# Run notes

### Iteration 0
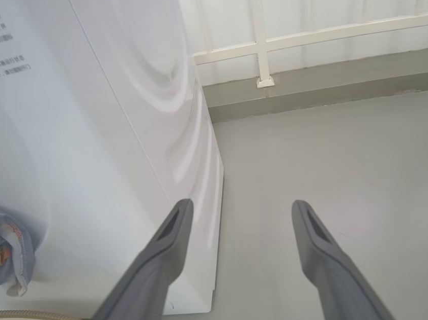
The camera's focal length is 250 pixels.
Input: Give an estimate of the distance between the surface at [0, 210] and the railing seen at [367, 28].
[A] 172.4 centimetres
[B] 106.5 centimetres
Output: [B]
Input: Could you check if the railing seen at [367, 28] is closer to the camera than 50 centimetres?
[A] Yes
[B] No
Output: [B]

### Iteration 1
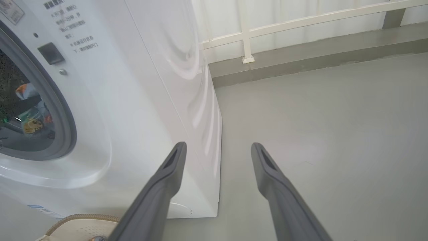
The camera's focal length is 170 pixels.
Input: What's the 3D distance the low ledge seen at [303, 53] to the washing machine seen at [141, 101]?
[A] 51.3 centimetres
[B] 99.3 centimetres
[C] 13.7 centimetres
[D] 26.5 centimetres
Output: [B]
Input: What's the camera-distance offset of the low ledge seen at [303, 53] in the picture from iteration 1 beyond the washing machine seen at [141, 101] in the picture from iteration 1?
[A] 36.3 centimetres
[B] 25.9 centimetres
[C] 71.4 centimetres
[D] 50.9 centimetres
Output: [C]
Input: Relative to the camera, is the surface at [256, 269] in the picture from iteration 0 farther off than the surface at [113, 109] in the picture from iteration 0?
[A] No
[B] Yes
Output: [B]
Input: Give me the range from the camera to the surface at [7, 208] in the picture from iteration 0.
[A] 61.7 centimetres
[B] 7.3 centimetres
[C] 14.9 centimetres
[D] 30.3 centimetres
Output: [D]
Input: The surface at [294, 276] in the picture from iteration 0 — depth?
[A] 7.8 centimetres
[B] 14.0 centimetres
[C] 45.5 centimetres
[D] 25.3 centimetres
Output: [C]
